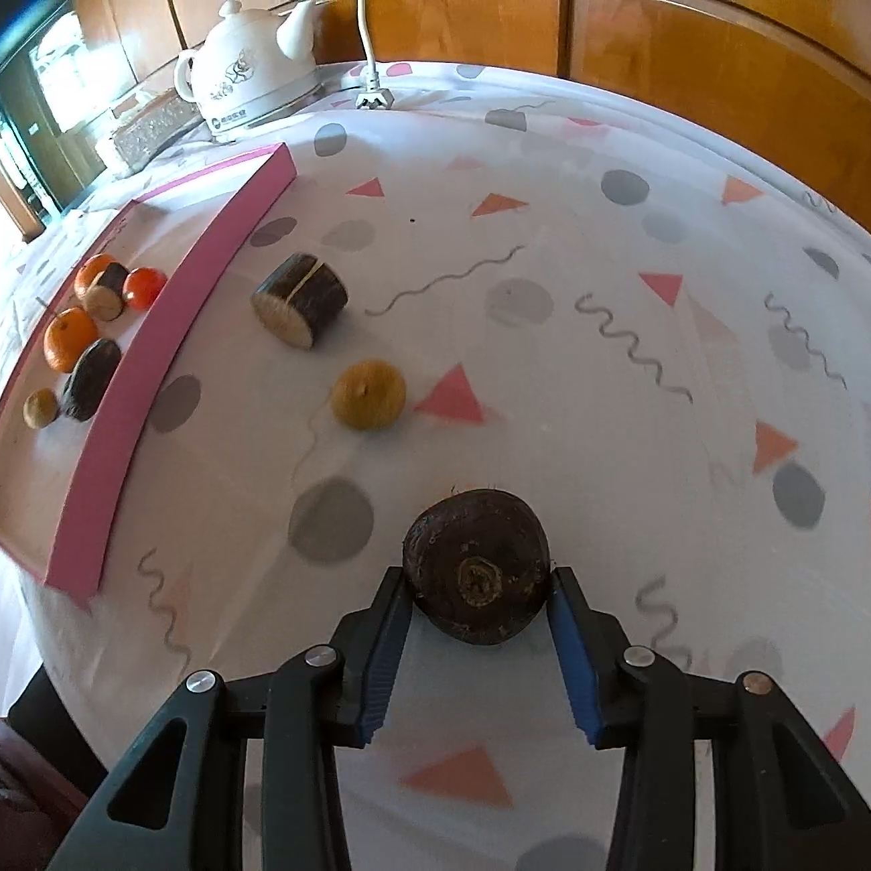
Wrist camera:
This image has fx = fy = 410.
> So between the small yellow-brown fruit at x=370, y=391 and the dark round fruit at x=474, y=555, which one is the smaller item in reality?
the small yellow-brown fruit
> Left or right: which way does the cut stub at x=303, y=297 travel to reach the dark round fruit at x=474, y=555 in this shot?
right
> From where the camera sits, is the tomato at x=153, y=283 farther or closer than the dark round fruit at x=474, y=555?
farther
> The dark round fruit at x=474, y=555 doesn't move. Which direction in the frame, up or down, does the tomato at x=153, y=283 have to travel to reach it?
down
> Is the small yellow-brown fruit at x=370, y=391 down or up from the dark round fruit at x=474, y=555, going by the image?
up
